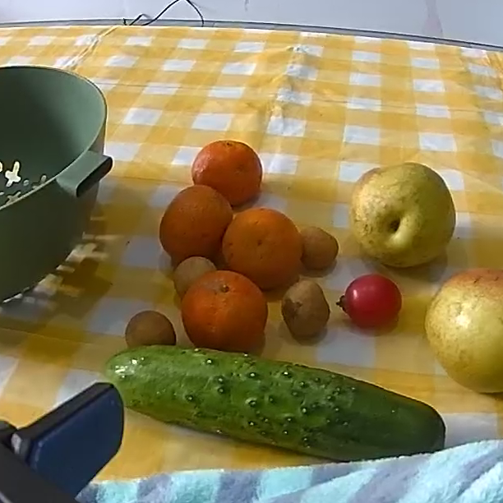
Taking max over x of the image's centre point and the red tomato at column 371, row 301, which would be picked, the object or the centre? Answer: The object
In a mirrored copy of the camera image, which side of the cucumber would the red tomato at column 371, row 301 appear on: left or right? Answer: Left
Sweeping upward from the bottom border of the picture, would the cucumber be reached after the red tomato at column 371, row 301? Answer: No
